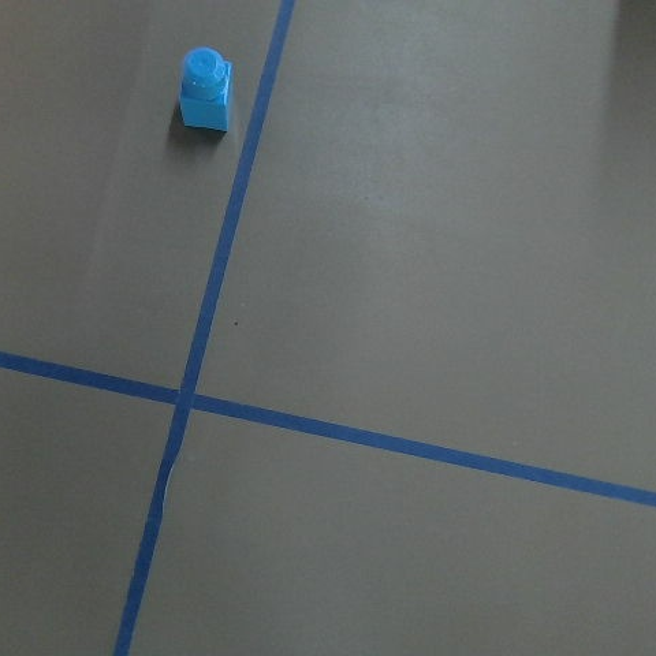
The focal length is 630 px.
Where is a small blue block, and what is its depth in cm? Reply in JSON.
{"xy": [208, 75], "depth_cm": 39.7}
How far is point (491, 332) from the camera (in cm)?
44.9
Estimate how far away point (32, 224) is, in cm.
42.5
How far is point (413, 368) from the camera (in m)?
0.439
